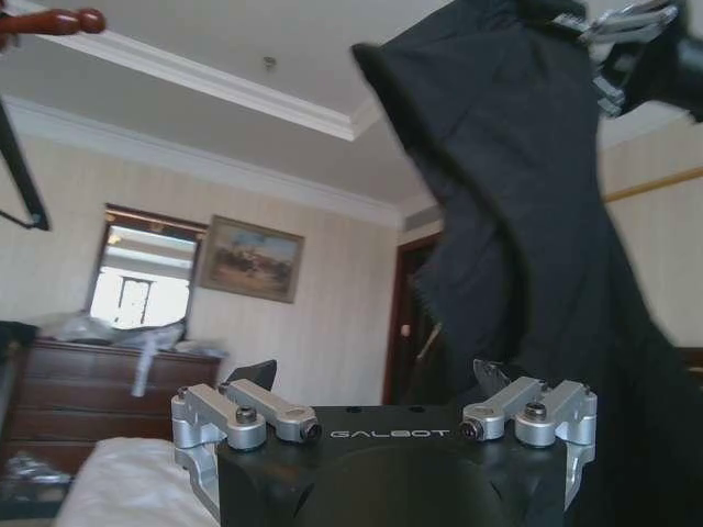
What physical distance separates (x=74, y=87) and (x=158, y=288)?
1469 millimetres

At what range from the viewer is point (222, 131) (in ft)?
10.490

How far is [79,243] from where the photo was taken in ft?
10.361

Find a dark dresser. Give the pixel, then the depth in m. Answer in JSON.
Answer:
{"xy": [100, 389], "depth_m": 2.688}

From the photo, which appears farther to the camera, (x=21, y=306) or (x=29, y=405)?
(x=21, y=306)

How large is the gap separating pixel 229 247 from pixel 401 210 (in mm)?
1753

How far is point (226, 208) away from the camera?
12.028 feet

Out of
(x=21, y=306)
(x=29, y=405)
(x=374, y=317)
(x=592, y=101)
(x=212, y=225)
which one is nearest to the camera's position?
(x=592, y=101)

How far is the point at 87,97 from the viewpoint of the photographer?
291.3cm

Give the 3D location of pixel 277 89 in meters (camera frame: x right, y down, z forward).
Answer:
(-0.496, -1.174, 2.807)

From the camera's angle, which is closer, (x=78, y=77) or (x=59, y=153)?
(x=78, y=77)

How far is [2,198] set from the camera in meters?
2.991

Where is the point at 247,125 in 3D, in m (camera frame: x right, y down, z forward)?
(-0.755, -1.028, 3.081)

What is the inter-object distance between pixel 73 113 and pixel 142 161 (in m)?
0.555

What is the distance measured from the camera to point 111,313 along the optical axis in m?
3.135

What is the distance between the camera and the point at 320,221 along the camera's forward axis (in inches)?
158.61

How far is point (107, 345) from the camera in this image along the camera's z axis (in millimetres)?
2777

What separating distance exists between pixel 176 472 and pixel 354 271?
9.745ft
